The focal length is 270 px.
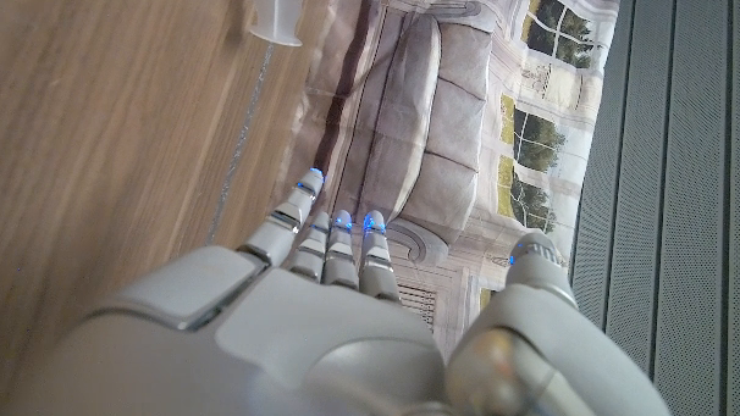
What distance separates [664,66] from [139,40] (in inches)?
82.48

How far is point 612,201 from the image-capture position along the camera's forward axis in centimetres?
140.1

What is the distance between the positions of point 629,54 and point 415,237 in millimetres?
1857

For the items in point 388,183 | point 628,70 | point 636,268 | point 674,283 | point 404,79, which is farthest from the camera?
point 628,70

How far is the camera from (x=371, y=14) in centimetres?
74.6

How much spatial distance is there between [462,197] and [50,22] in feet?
2.039

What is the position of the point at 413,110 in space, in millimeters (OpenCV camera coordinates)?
(102, -210, 645)

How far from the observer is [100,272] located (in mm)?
180

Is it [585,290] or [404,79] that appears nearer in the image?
[404,79]

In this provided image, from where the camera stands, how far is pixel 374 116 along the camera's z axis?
639 millimetres

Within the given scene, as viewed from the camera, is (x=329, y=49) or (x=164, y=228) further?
(x=329, y=49)

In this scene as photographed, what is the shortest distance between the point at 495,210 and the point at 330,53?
1.751ft

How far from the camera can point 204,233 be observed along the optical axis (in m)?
0.323

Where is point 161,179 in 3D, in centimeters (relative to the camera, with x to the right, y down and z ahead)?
(-16.8, -2.0, 22.1)

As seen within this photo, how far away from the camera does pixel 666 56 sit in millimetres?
1391

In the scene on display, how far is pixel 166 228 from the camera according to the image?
24.3 cm

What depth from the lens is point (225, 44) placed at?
0.874 feet

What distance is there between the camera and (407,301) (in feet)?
2.125

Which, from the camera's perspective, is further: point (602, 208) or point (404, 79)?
point (602, 208)

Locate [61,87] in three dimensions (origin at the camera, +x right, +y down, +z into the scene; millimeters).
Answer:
(-145, -52, 131)

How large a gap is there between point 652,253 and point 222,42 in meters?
1.711

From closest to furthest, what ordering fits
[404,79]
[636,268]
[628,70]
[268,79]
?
1. [268,79]
2. [404,79]
3. [636,268]
4. [628,70]
